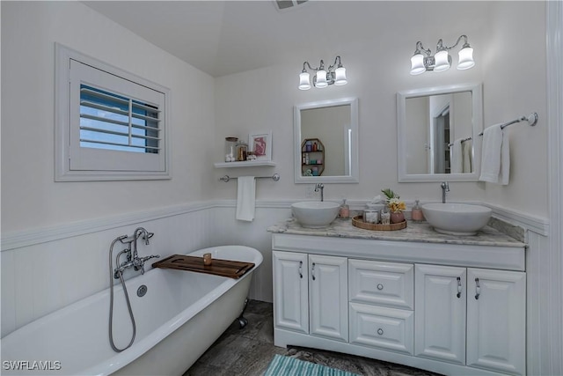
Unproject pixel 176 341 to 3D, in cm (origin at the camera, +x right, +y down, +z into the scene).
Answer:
(-54, 79, 122)

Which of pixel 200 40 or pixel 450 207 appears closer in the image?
pixel 450 207

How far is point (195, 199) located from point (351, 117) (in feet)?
5.61

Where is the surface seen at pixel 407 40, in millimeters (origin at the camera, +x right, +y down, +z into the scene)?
(1062, -1243, 2002)

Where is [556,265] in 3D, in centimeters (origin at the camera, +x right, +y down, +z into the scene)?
(127, 36, 110)

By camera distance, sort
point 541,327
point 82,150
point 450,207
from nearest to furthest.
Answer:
point 541,327, point 82,150, point 450,207

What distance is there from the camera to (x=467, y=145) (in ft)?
6.21

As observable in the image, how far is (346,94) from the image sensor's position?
2170 millimetres

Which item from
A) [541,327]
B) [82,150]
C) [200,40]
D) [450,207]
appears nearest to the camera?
[541,327]

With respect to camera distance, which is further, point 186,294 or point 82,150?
point 186,294

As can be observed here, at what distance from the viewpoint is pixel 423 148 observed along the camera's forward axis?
1.97m

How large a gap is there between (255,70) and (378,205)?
1818mm

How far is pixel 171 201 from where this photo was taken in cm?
217

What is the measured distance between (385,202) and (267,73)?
5.58 feet

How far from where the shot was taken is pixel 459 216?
1421 mm

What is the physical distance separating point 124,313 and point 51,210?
31.0 inches

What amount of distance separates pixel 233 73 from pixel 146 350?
2486mm

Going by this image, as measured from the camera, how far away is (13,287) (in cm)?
120

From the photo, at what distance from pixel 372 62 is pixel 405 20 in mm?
363

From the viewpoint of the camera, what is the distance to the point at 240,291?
1822 mm

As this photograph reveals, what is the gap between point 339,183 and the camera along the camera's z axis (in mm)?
2195

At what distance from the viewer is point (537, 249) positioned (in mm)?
1228

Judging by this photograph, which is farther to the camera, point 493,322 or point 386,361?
point 386,361
